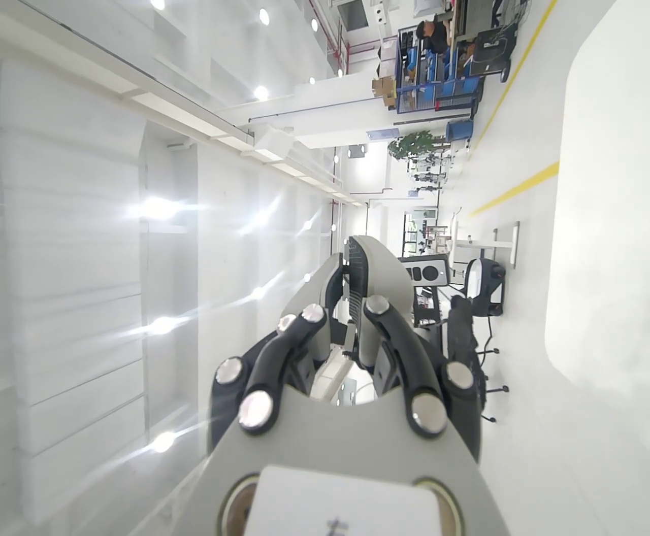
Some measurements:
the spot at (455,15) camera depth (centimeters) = 287.7
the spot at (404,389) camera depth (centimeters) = 6.5
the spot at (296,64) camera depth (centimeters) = 567.9
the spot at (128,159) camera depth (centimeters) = 350.3
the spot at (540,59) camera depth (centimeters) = 215.1
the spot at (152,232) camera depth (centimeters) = 377.9
